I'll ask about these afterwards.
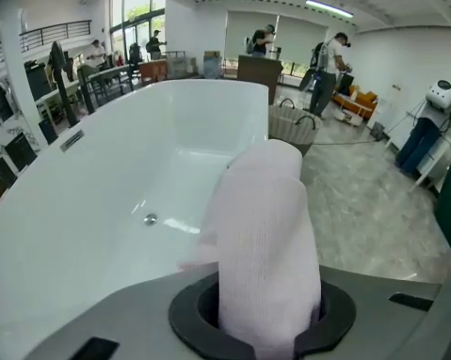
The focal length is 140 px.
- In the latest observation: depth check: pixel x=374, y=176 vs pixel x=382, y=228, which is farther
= pixel x=374, y=176
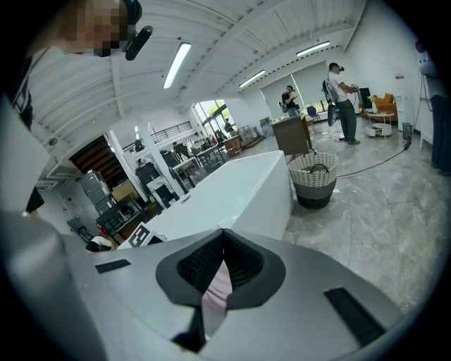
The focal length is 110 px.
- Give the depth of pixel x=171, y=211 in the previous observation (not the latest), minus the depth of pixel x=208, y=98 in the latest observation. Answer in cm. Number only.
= -302.4
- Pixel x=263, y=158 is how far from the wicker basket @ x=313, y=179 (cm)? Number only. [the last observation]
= 47.8
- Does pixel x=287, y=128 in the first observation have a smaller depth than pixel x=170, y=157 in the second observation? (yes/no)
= Yes.
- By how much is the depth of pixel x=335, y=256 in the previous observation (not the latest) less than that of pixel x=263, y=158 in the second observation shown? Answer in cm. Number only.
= 43.9
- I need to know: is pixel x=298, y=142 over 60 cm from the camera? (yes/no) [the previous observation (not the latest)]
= Yes.
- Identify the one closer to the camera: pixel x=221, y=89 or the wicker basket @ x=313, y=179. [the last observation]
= wicker basket @ x=313, y=179
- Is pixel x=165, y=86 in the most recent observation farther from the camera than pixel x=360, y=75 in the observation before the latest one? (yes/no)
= No.
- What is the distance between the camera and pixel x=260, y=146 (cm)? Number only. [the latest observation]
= 413.3
